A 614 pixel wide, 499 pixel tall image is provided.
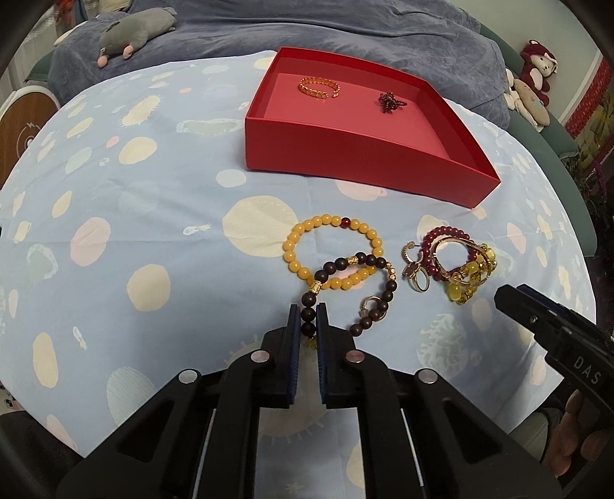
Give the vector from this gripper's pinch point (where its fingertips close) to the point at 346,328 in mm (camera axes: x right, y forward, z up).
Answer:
(24, 8, -14)

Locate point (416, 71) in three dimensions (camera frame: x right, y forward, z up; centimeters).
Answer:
(43.0, 66.3, 70.1)

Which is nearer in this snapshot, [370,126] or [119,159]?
[119,159]

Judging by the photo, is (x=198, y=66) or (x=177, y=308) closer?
(x=177, y=308)

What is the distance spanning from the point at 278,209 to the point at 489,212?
24.4 centimetres

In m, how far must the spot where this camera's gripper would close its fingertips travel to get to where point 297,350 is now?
0.04

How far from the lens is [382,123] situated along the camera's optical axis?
256mm

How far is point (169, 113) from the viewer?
0.21 metres

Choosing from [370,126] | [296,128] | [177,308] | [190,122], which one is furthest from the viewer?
[370,126]

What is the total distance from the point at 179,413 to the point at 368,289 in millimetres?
133

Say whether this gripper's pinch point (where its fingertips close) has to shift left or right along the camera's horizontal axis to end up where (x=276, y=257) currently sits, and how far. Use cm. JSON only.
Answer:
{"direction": "left", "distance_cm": 2.0}

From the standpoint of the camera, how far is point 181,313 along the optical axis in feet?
0.41

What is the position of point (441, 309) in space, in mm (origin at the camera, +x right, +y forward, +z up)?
(101, 154, -45)

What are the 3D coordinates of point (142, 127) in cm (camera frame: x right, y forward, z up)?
(-19.1, 19.8, 14.1)

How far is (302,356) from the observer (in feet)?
0.42

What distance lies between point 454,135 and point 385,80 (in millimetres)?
149

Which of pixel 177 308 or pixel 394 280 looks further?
pixel 394 280

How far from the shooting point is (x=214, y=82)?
26.0cm

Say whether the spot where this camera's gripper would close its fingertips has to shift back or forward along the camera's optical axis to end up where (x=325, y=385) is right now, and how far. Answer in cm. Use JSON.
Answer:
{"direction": "back", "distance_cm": 6.4}

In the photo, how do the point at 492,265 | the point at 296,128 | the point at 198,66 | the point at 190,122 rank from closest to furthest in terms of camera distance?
1. the point at 296,128
2. the point at 492,265
3. the point at 190,122
4. the point at 198,66

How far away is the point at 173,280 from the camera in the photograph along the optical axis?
5.28 inches

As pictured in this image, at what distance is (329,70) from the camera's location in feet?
0.94

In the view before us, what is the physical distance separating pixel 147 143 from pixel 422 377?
281 mm

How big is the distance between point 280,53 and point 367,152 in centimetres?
24.0

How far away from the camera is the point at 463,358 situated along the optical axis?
5.41 inches

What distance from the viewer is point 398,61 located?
651mm
